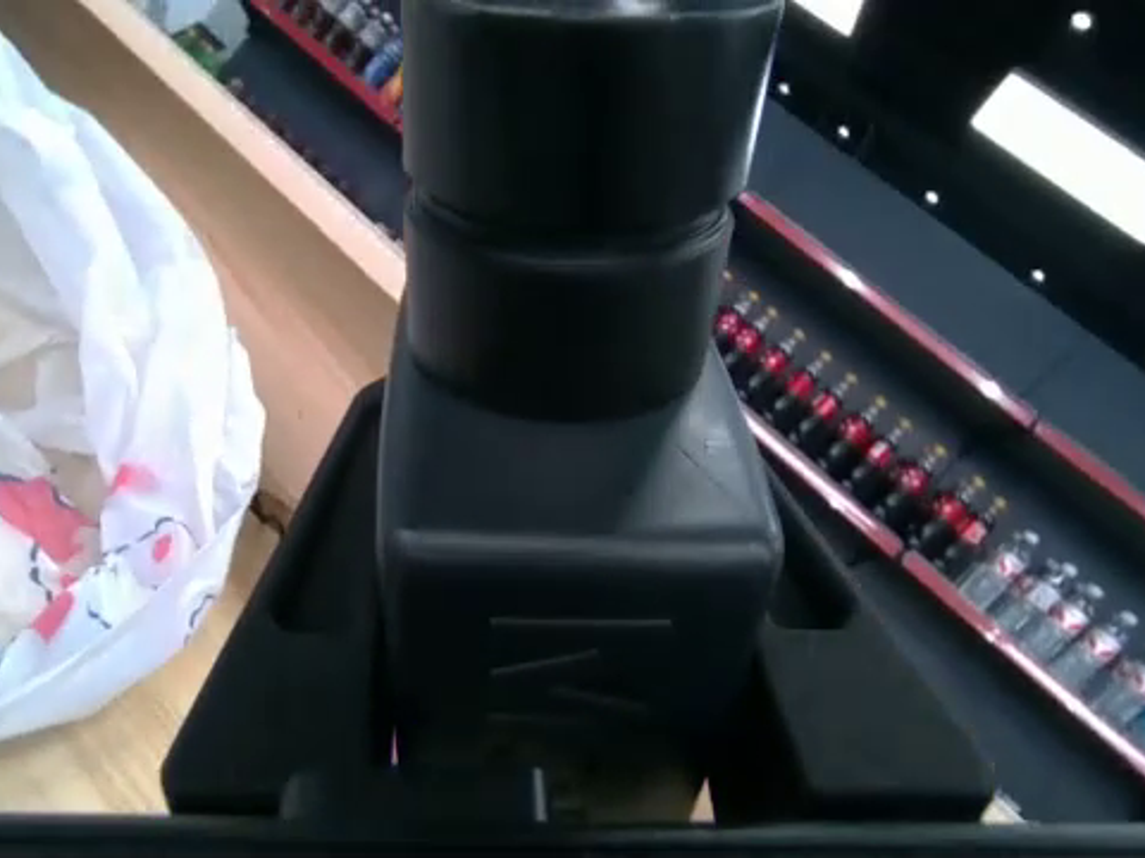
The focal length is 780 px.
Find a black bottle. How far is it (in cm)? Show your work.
Pixel: (869, 475)
Edges: (855, 497), (908, 423)
Size in pixels = sqrt((908 - 855)^2 + (497 - 423)^2) = 91 px
Real size ≈ 21.3 cm
Depth = focal length * real size / size in pixels = 780 * 21.3 / 91 = 182.6 cm
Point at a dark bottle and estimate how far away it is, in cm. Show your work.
Pixel: (857, 427)
Edges: (831, 472), (875, 399)
Size in pixels = sqrt((875 - 831)^2 + (472 - 399)^2) = 85 px
Real size ≈ 20.6 cm
Depth = focal length * real size / size in pixels = 780 * 20.6 / 85 = 189.0 cm
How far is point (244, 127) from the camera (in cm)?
47.1
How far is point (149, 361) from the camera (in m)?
0.36
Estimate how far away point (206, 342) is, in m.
0.36
